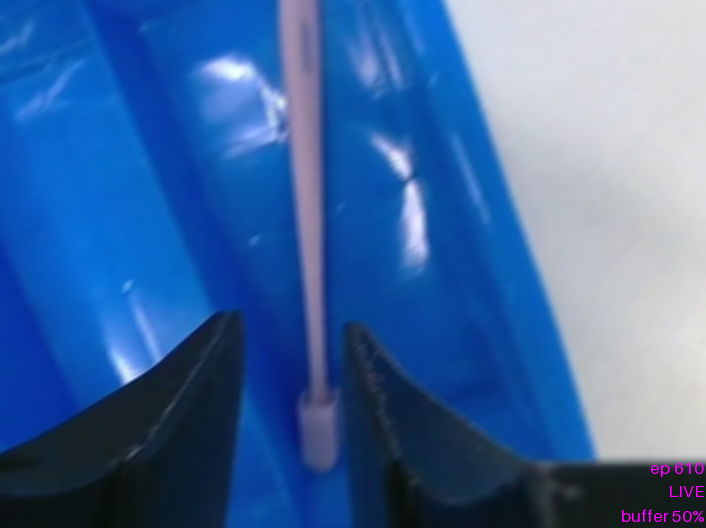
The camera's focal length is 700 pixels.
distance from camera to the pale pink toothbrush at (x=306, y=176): 25 cm
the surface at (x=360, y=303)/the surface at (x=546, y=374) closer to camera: the surface at (x=546, y=374)
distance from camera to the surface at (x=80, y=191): 26 cm
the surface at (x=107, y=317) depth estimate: 27 cm
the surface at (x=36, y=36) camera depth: 22 cm
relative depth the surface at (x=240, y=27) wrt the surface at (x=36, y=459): 18 cm
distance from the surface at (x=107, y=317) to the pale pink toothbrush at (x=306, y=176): 10 cm
